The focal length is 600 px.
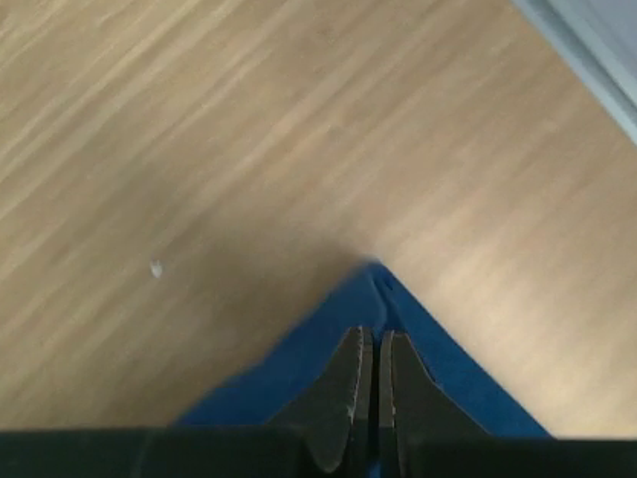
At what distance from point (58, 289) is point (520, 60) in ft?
0.690

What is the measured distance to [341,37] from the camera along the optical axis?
9.84 inches

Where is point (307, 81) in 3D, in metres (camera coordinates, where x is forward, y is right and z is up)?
(0.250, -0.004, 0.064)

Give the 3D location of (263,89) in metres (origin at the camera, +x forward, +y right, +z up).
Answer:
(0.250, -0.021, 0.060)

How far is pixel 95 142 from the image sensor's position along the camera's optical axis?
0.826 ft

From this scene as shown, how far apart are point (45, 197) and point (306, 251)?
105mm

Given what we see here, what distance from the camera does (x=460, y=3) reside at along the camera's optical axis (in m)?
0.249

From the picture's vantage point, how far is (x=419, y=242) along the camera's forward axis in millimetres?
246

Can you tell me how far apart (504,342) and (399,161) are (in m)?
0.088

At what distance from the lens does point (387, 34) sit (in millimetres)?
249

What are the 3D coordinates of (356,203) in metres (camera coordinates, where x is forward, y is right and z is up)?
(0.247, 0.016, 0.014)

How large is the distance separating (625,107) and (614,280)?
0.333 ft

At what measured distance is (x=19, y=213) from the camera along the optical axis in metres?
0.252

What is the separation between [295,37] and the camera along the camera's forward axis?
25.0 cm

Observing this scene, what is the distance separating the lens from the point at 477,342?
244mm

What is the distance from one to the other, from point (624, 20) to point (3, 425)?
33.4cm

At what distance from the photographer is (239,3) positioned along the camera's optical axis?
9.91 inches

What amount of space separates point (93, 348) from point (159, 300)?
0.107 ft
